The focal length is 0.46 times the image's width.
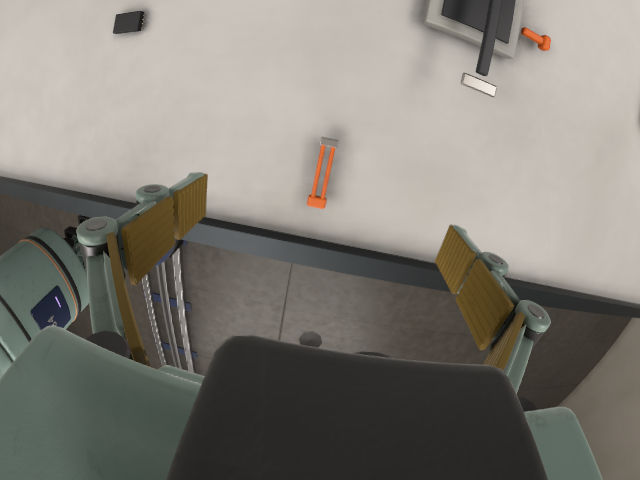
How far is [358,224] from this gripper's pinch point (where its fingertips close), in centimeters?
17.7

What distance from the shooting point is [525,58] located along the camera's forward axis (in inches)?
10.07

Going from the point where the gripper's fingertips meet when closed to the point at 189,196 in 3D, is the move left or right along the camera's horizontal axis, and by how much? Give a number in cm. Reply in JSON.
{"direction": "left", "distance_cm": 8.7}

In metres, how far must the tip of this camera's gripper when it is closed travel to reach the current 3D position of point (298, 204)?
0.168

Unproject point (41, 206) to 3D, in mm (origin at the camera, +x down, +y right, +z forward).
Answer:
(-220, -1828, 1312)

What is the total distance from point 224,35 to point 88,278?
1.022 feet

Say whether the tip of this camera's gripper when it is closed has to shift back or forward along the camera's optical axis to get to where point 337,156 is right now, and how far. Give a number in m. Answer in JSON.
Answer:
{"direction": "forward", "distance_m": 0.132}

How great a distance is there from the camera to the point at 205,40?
275 mm

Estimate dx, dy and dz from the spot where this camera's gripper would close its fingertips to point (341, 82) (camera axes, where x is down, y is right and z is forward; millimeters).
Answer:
(-160, 19, 92)

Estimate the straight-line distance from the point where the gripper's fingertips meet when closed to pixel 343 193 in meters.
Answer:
0.160

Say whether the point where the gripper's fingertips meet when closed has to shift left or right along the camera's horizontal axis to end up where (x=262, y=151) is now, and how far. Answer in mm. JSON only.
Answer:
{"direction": "left", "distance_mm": 74}

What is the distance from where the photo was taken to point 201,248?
1371 mm

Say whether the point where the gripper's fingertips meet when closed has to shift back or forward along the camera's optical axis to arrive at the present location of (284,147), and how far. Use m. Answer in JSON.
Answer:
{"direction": "forward", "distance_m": 0.130}

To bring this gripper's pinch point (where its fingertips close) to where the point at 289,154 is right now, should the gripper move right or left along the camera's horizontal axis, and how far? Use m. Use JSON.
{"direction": "left", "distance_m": 0.041}

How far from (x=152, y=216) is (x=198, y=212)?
2.35 inches

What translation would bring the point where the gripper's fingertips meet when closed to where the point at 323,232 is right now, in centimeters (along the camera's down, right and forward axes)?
(0.6, 0.0, 17.9)

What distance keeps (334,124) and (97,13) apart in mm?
390

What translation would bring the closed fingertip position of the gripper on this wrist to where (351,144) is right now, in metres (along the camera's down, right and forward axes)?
(-0.096, 0.032, 0.125)

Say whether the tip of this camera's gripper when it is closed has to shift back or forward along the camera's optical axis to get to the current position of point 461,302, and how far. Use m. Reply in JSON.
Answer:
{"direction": "back", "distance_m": 0.041}

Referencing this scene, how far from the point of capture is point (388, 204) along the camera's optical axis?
361mm
